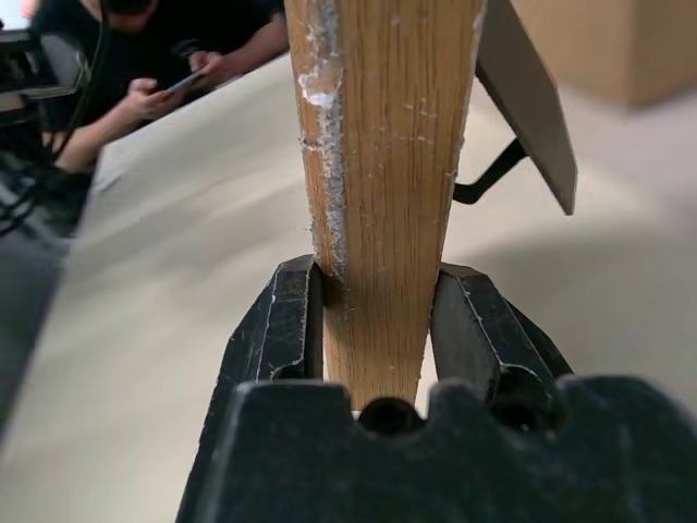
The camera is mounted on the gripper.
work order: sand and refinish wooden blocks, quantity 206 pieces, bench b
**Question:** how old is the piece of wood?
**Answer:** can't tell from the photo

**Question:** Depth estimate for the dark easel stand located at column 523, row 97, please. (in centimetres) Leave out the unit.
**Answer:** 10.9

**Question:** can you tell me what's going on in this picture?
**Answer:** a black gripper is holding a piece of wood with some whitish scuffs along one edge, above a pale surface. behind it there's a flat panel with a black leg, and someone in dark clothes is holding a phone-like device in the upper left. the background is fairly blurry.

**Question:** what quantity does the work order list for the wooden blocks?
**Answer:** the work order lists 206 pieces.

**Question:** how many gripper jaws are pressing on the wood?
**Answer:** two of them

